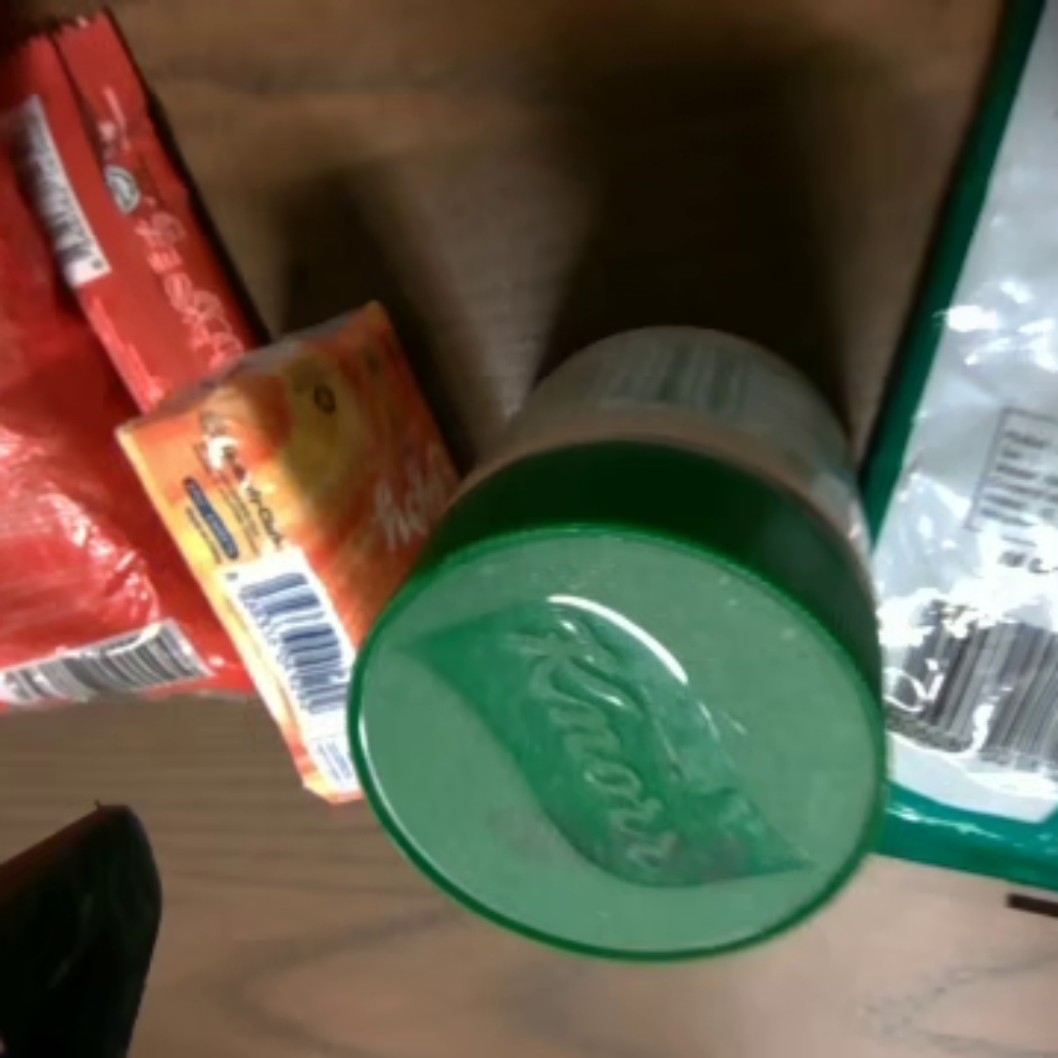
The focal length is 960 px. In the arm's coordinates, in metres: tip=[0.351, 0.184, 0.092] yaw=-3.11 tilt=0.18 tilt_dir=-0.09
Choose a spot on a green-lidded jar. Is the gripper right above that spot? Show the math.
Green-lidded jar: at (615, 703)
Where the gripper would land: (639, 756)
Offset right in the picture ≈ -0.003 m
Offset up in the picture ≈ 0.007 m
Picture right, in the arm's axes = (cos(yaw), sin(yaw)) = (cos(-3.11), sin(-3.11)) = (-1.000, -0.032)
Picture up, in the arm's axes = (-sin(yaw), cos(yaw)) = (0.032, -1.000)
Move = offset right · picture right + offset up · picture up = -0.003 · (-1.000, -0.032) + 0.007 · (0.032, -1.000) = (0.003, -0.007) m
Target = tip + move = (0.351, 0.184) + (0.003, -0.007) = (0.354, 0.177) m
Length of the move = √(0.003² + (-0.007)²) = 0.008 m
Lined up (within 0.02 m)? 0.008 < 0.02, so yes
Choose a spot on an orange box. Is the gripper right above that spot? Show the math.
Orange box: at (289, 459)
Where the gripper would land: (639, 756)
Offset right in the picture ≈ -0.059 m
Offset up in the picture ≈ 0.021 m
Picture right, in the arm's axes = (cos(yaw), sin(yaw)) = (cos(-3.11), sin(-3.11)) = (-1.000, -0.032)
Picture up, in the arm's axes = (-sin(yaw), cos(yaw)) = (0.032, -1.000)
Move = offset right · picture right + offset up · picture up = -0.059 · (-1.000, -0.032) + 0.021 · (0.032, -1.000) = (0.060, -0.019) m
Target = tip + move = (0.351, 0.184) + (0.060, -0.019) = (0.411, 0.165) m
Length of the move = √(0.060² + (-0.019)²) = 0.063 m
Lined up (within 0.02 m)? 0.063 ≥ 0.02, so no
